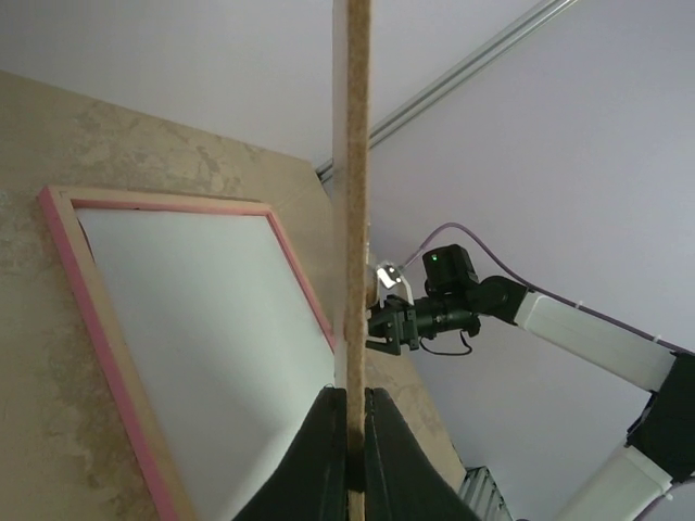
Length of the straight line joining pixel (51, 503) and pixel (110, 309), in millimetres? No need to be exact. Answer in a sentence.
It comes to 159 millimetres.

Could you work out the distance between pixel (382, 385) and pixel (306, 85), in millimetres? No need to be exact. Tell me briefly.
Looks like 508 millimetres.

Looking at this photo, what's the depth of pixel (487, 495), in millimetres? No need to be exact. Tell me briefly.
About 830 millimetres from the camera.

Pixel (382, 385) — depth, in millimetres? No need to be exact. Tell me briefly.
About 717 millimetres.

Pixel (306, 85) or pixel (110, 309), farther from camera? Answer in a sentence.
That's pixel (306, 85).

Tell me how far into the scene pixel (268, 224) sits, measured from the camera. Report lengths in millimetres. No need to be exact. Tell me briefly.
Roughly 677 millimetres.

